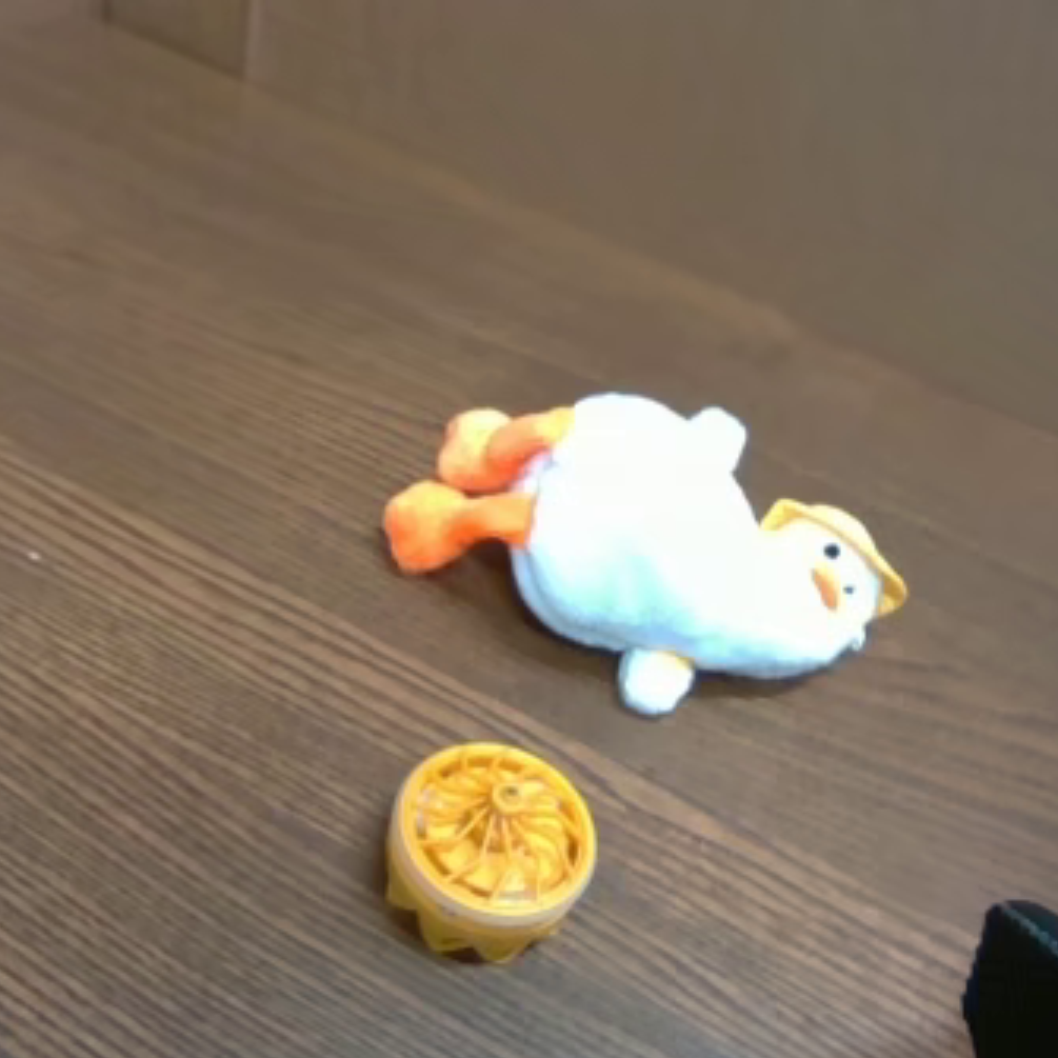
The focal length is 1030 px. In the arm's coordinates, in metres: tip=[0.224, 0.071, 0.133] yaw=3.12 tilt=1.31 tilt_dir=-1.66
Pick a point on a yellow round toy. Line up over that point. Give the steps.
Yellow round toy: pixel (491, 822)
Spot straight below the gripper: below the picture
Gap right in the picture ≈ 0.036 m
Gap up in the picture ≈ 0.099 m
Picture right, in the arm's axes = (cos(yaw), sin(yaw)) = (cos(3.12), sin(3.12)) = (-1.000, 0.022)
Picture up, in the arm's axes = (-sin(yaw), cos(yaw)) = (-0.022, -1.000)
Move = gap right · picture right + gap up · picture up = 0.036 · (-1.000, 0.022) + 0.099 · (-0.022, -1.000) = (-0.038, -0.098) m
New position = tip + move = (0.224, 0.071) + (-0.038, -0.098) = (0.186, -0.027) m
Distance to move = √((-0.038)² + (-0.098)²) = 0.105 m
Lined up before moving (within 0.02 m)? 0.105 ≥ 0.02, so no
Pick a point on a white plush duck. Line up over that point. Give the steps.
White plush duck: pixel (686, 585)
Spot straight below the gripper: below the picture
Gap right in the picture ≈ 0.092 m
Gap up in the picture ≈ 0.181 m
Picture right, in the arm's axes = (cos(yaw), sin(yaw)) = (cos(3.12), sin(3.12)) = (-1.000, 0.022)
Picture up, in the arm's axes = (-sin(yaw), cos(yaw)) = (-0.022, -1.000)
Move = gap right · picture right + gap up · picture up = 0.092 · (-1.000, 0.022) + 0.181 · (-0.022, -1.000) = (-0.096, -0.179) m
New position = tip + move = (0.224, 0.071) + (-0.096, -0.179) = (0.128, -0.108) m
Distance to move = √((-0.096)² + (-0.179)²) = 0.203 m
Lined up before moving (within 0.02 m)? 0.203 ≥ 0.02, so no
